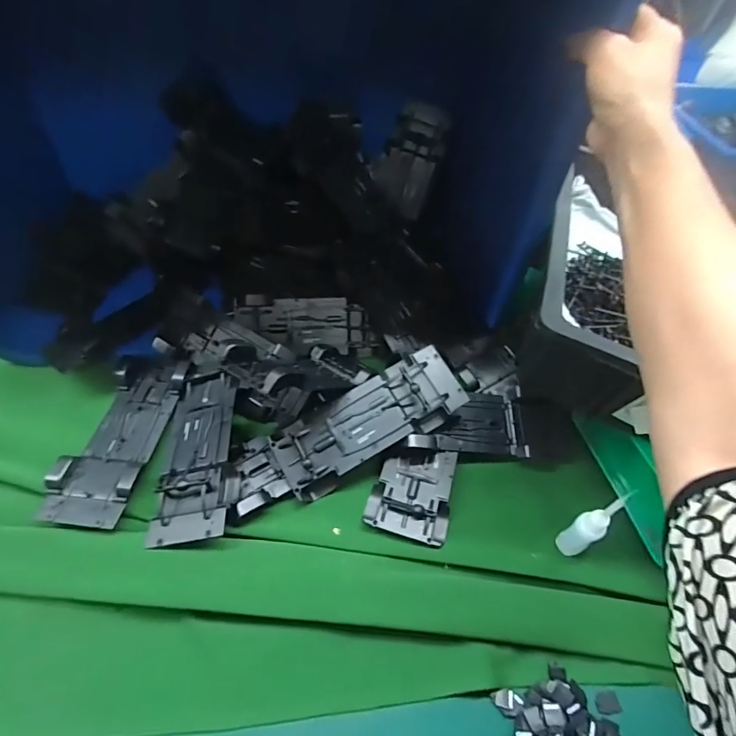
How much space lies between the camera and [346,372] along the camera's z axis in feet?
1.554

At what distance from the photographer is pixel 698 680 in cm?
18.6

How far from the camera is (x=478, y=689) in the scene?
0.343 m

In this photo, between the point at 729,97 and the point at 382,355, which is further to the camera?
the point at 729,97

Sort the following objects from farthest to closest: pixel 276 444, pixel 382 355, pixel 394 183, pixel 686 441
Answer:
pixel 394 183 → pixel 382 355 → pixel 276 444 → pixel 686 441

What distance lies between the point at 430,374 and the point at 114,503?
32.3cm

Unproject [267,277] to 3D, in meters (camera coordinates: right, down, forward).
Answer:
(-0.137, -0.123, 0.598)

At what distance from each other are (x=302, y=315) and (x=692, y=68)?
57.62 inches

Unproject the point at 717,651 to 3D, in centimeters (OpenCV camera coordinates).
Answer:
(13.9, 11.3, 17.5)

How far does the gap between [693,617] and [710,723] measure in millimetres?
40

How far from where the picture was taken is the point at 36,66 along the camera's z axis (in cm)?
52.5

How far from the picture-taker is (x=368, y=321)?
52.3 centimetres

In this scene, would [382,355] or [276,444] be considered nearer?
[276,444]

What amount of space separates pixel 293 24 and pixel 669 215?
1.544ft

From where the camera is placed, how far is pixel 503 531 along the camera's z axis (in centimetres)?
49.2

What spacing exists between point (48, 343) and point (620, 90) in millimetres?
594

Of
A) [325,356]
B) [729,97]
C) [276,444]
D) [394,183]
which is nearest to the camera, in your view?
[276,444]

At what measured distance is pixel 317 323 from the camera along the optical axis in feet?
1.705

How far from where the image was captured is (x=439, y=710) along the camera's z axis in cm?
34.3

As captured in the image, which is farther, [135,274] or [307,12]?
[135,274]

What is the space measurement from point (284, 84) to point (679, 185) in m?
0.460

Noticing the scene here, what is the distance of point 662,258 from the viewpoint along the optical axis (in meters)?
0.261

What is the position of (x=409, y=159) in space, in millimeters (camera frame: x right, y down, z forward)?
(60, -298, 629)
